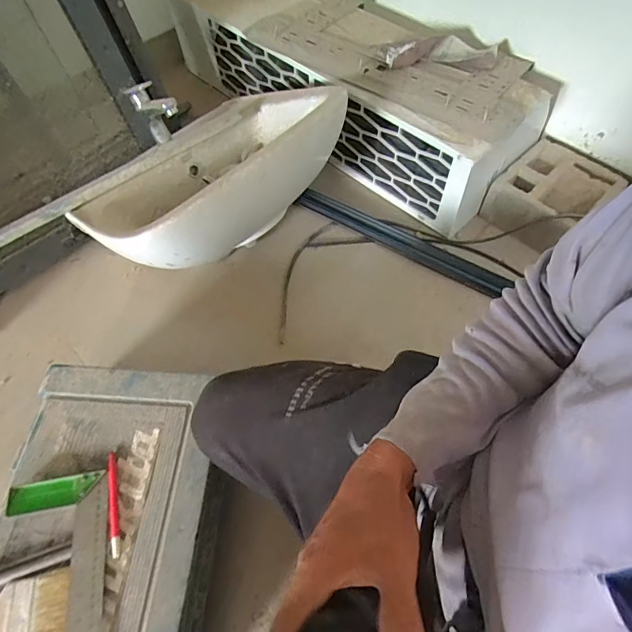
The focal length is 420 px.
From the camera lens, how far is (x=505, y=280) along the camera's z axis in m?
0.853

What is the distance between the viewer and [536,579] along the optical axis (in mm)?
234

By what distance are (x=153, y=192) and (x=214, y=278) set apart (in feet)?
0.650

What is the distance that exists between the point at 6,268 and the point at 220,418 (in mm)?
623

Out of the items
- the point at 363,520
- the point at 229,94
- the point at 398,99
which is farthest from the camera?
the point at 229,94

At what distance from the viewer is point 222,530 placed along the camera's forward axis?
0.642 meters

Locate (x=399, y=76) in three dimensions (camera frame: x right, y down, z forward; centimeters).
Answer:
(16.4, -46.8, 81.6)

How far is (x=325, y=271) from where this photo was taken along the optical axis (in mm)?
889

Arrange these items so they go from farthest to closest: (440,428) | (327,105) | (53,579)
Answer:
(327,105), (53,579), (440,428)

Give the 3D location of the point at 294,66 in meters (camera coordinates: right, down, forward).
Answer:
(-0.044, -0.523, 0.876)

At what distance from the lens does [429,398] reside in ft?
1.053

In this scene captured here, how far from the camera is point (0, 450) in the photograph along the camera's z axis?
72.4cm

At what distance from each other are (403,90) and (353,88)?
95mm

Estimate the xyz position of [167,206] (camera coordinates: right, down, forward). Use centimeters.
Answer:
(-29.2, -21.5, 82.1)

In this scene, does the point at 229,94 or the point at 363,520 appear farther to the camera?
the point at 229,94

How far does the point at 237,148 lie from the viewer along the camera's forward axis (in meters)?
0.861

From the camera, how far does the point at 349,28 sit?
35.02 inches

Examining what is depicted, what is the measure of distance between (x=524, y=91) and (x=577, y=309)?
0.722 meters

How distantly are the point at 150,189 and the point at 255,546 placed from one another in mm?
649

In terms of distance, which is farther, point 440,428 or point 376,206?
point 376,206

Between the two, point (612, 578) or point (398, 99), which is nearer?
point (612, 578)

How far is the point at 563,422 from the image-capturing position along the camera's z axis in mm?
243

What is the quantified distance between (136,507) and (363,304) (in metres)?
0.532
